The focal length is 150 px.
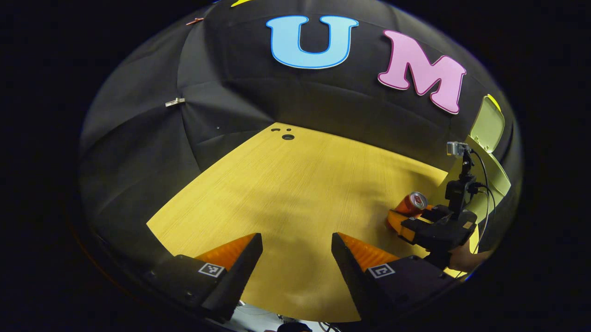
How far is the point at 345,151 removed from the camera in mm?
571

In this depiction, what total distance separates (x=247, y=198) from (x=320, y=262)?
23.4 centimetres

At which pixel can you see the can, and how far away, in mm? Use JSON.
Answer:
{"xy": [413, 202], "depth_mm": 232}

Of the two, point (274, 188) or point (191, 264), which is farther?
point (274, 188)

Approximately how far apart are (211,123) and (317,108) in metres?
0.502

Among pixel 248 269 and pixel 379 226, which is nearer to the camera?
pixel 248 269

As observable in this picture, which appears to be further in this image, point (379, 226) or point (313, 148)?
point (313, 148)

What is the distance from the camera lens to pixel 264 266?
0.209 meters

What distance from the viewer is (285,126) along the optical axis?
72.8 cm

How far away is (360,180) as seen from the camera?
17.11 inches

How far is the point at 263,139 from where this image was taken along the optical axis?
598mm

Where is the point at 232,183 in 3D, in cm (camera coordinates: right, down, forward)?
(-17.3, 5.5, 37.8)

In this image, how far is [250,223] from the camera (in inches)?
11.27

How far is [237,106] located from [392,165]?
29.56 inches

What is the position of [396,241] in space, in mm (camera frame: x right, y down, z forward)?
(246, 206, 255)

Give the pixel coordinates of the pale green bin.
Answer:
(490, 173)

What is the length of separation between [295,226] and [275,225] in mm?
43

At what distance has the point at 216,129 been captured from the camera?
0.648 metres

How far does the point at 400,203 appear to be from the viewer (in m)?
0.278
